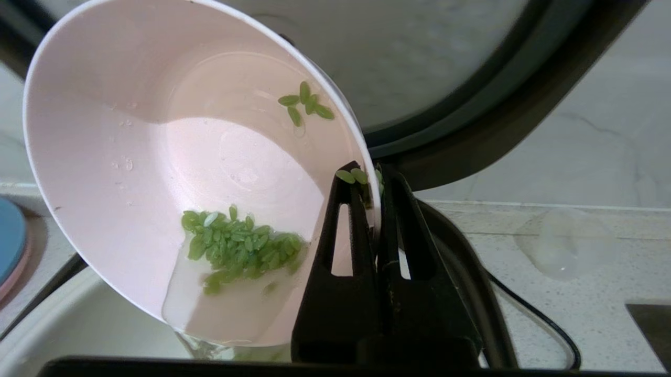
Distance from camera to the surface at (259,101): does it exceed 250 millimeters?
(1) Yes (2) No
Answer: 2
